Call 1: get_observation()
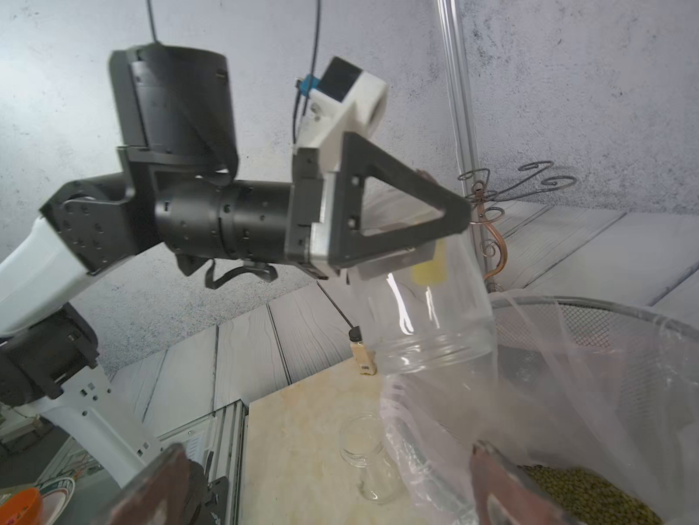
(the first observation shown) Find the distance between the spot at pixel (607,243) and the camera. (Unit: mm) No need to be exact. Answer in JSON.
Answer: {"estimate_mm": 525}
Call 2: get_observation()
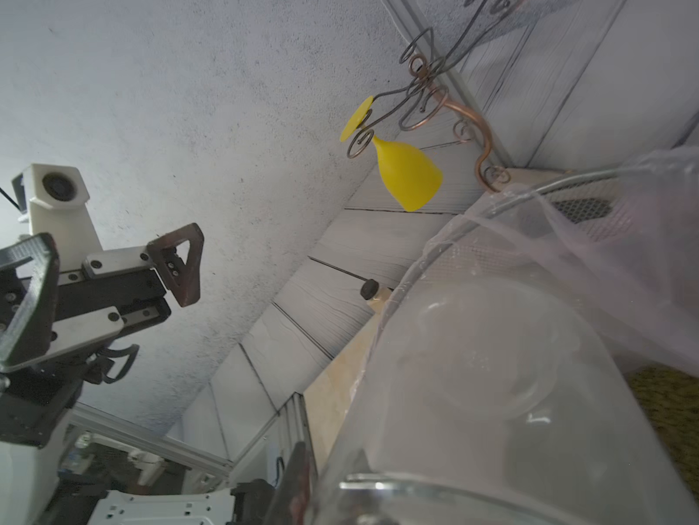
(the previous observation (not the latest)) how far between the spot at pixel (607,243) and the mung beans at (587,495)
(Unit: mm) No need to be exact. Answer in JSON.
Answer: {"estimate_mm": 375}
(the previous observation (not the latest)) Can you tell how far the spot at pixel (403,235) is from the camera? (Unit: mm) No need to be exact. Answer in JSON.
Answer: {"estimate_mm": 154}
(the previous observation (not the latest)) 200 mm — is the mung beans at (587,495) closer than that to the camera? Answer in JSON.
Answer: {"estimate": false}
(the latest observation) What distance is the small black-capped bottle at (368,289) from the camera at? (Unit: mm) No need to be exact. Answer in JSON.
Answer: {"estimate_mm": 589}
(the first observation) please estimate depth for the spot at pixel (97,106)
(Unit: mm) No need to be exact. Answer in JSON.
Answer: {"estimate_mm": 500}
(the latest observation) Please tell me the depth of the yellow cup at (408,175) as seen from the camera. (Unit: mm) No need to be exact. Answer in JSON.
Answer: {"estimate_mm": 491}
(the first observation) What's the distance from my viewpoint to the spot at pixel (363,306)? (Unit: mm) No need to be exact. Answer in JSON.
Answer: {"estimate_mm": 188}
